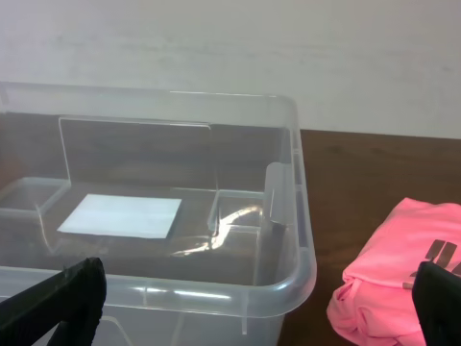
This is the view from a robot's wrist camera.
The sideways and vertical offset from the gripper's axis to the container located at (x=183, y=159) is 0.10 meters to the left and 0.08 meters down.
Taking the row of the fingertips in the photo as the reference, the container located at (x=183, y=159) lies above it.
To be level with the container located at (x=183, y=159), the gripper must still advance 0.29 meters.
